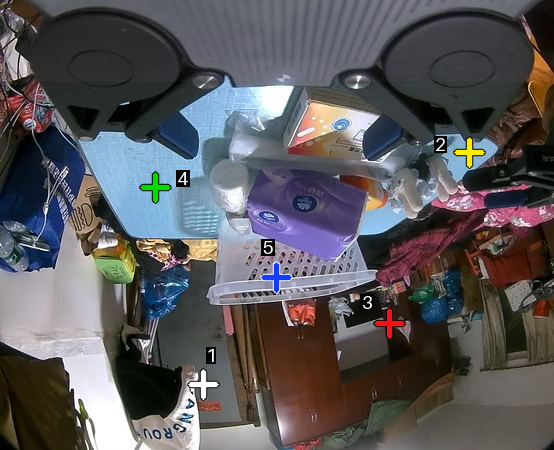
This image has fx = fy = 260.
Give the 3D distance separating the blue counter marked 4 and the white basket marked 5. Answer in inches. 8.3
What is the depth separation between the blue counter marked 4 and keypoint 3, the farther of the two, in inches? 113.8
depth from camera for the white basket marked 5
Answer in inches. 14.4
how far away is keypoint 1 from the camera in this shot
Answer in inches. 88.0
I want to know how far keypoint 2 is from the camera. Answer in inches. 12.6
